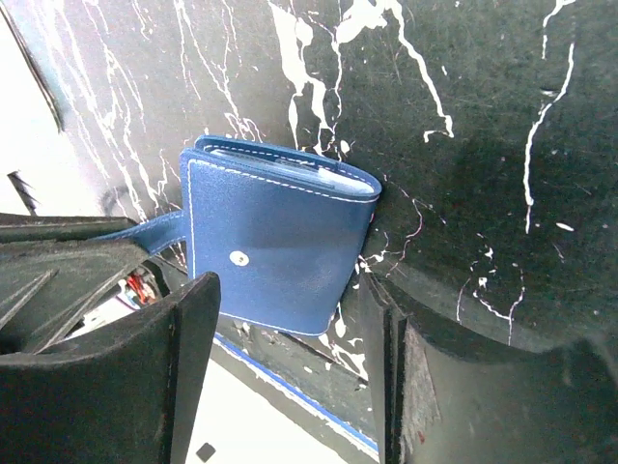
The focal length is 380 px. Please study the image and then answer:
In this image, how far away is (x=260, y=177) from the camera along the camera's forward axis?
0.457 ft

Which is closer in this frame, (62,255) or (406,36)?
(406,36)

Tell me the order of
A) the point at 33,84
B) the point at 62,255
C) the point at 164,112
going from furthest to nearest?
the point at 33,84
the point at 164,112
the point at 62,255

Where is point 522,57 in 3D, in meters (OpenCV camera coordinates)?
(0.055, -0.046, 0.098)

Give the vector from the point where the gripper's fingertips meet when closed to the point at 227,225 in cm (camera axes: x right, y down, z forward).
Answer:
(-2.6, -2.1, 1.0)

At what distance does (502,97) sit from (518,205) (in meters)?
0.034

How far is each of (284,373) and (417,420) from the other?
0.810 ft

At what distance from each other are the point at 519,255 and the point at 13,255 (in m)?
0.181

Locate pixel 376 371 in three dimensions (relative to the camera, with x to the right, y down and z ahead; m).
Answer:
(0.020, 0.042, 0.117)

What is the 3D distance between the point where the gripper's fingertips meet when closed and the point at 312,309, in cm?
4.8

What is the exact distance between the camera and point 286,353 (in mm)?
287

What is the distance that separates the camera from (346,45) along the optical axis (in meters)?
0.128

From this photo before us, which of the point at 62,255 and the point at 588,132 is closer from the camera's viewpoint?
the point at 588,132

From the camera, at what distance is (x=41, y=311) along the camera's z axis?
158 mm

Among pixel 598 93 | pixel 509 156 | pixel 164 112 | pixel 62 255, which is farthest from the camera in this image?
pixel 164 112

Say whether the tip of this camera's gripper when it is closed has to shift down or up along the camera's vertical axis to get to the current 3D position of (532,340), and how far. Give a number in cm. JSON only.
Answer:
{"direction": "down", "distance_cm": 2.2}

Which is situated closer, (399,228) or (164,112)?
(399,228)

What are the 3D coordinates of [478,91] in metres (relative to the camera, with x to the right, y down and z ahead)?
(0.049, -0.041, 0.108)

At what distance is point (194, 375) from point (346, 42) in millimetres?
116

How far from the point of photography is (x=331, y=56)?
133mm

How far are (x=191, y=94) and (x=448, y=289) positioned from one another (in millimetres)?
156

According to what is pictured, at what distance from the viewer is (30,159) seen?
477 millimetres

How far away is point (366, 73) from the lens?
0.128 m

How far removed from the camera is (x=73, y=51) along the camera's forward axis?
255mm

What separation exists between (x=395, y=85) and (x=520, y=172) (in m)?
0.047

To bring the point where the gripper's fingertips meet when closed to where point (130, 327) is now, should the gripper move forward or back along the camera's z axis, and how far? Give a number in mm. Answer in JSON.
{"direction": "back", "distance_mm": 62}

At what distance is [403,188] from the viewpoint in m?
0.142
